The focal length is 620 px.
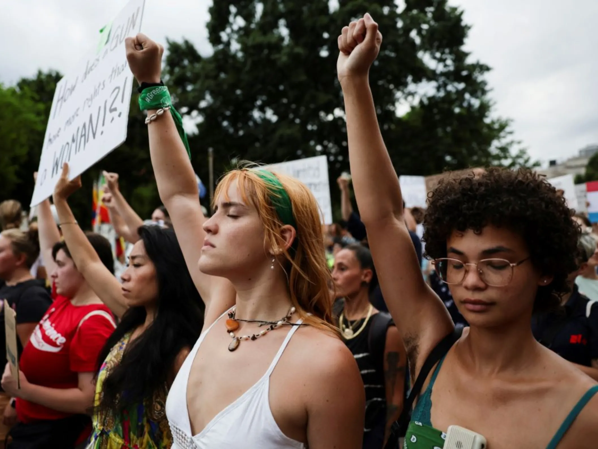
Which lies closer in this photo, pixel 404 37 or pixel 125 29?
pixel 125 29

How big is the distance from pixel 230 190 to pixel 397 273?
23.9 inches

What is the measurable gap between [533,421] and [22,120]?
1273 inches

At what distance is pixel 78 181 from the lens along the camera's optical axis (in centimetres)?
324

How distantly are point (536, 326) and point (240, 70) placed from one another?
2319 cm

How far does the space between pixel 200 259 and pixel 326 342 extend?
48 centimetres

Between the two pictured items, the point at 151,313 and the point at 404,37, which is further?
the point at 404,37

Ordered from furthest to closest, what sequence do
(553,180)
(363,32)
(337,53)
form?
(337,53), (553,180), (363,32)

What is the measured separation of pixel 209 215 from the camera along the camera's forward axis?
9722 mm

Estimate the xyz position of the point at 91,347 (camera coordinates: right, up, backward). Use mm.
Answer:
(-1038, -617, -3096)

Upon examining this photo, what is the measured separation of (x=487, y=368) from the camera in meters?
1.62

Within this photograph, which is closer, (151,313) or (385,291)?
(385,291)

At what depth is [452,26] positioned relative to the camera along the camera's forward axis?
1000 inches

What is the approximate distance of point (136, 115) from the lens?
25.8 meters

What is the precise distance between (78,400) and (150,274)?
76cm

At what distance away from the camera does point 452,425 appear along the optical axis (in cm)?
156

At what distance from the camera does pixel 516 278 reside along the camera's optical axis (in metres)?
1.58

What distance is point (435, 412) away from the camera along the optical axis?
1.63m

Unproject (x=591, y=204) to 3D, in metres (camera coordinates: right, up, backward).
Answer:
(3.52, 0.24, -7.54)

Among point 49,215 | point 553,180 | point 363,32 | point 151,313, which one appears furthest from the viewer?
point 553,180

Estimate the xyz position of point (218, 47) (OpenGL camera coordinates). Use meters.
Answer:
(-3.36, 7.40, -25.92)

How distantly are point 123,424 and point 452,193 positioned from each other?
165cm

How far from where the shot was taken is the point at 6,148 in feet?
90.7
